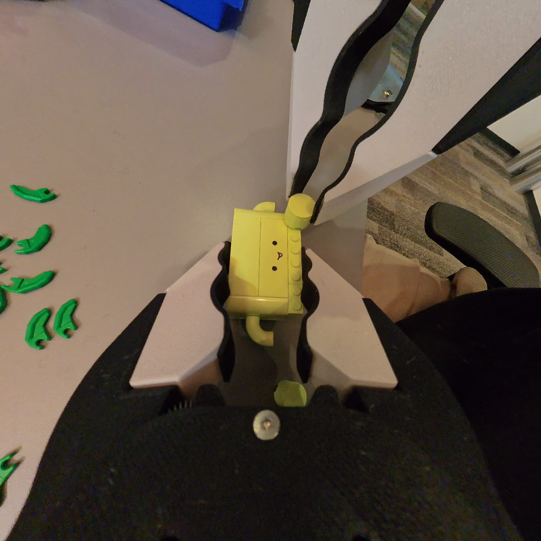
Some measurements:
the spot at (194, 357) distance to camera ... 7 centimetres
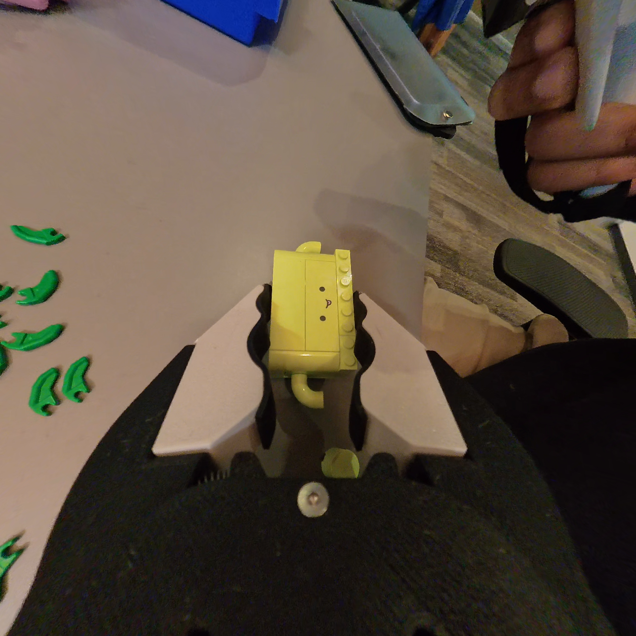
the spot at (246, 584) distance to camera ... 4 centimetres
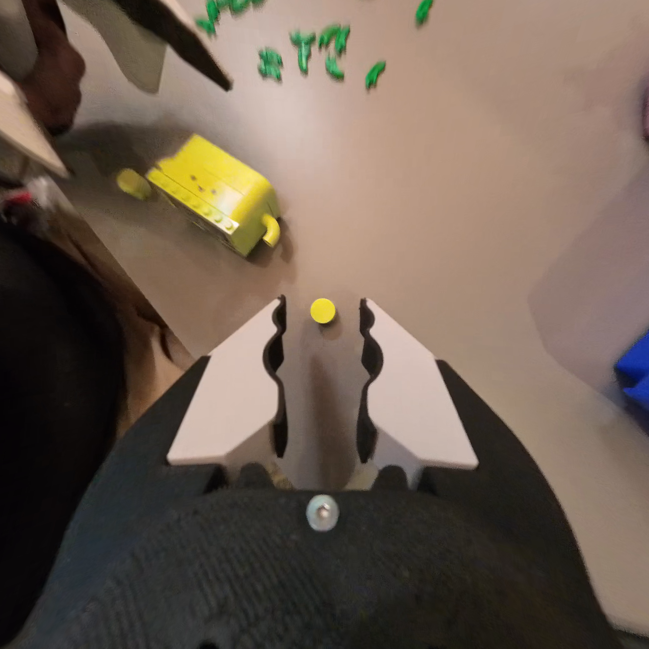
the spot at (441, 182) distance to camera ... 18 centimetres
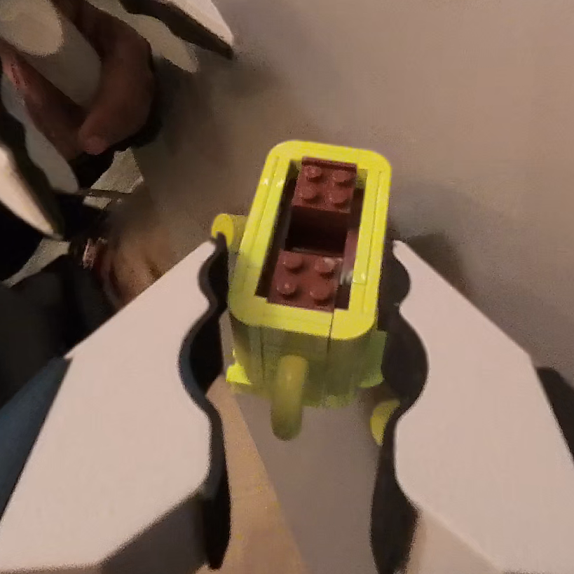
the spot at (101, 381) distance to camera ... 9 centimetres
